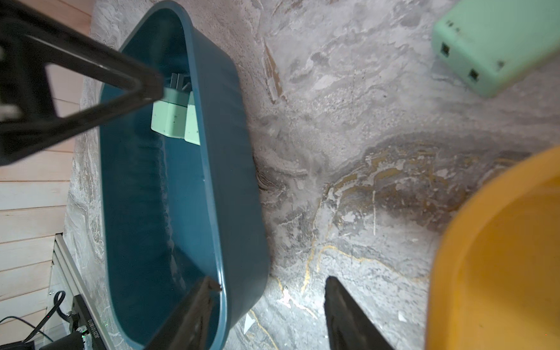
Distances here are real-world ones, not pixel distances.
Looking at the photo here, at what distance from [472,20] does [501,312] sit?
4.92 inches

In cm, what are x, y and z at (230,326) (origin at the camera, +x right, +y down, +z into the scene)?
(-3.0, 8.3, 12.7)

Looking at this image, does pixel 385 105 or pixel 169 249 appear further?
pixel 169 249

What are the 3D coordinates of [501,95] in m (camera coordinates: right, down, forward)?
(0.108, -0.036, 0.108)

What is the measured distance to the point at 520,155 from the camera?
0.343 ft

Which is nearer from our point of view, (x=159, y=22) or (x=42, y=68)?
(x=42, y=68)

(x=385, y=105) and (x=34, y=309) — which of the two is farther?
(x=34, y=309)

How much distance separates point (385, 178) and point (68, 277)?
668mm

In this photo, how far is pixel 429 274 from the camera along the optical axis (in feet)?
0.40

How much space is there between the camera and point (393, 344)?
5.19 inches

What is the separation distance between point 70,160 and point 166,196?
414 millimetres

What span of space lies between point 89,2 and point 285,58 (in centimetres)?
54.4

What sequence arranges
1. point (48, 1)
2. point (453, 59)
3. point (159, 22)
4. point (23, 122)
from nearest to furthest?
point (23, 122)
point (453, 59)
point (159, 22)
point (48, 1)

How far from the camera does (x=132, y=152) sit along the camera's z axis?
24.4cm

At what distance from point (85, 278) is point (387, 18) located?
61.1 centimetres

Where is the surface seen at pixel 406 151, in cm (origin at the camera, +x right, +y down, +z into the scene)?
(7.4, -1.3, 12.9)

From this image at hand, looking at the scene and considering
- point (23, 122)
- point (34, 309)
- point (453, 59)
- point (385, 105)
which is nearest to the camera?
point (23, 122)

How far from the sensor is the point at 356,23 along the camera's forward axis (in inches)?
5.66

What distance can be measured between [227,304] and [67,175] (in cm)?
59.8

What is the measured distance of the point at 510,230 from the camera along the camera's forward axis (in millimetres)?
103

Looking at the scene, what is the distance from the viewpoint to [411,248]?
12.7cm

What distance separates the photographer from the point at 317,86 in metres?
0.16

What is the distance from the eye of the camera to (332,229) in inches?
5.98
